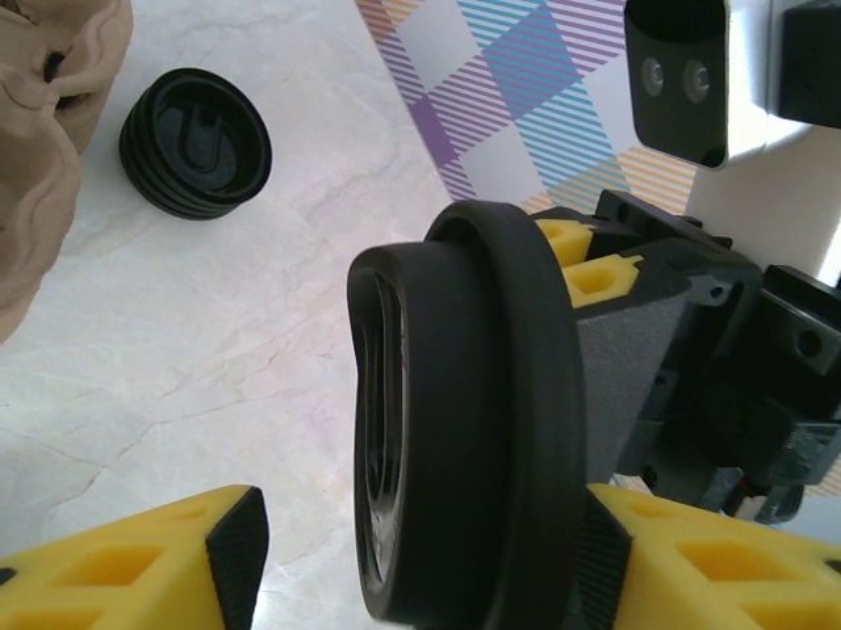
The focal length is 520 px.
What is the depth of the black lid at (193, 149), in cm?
35.4
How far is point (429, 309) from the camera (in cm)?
7.3
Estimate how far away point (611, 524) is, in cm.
7.5
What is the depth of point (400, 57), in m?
0.653
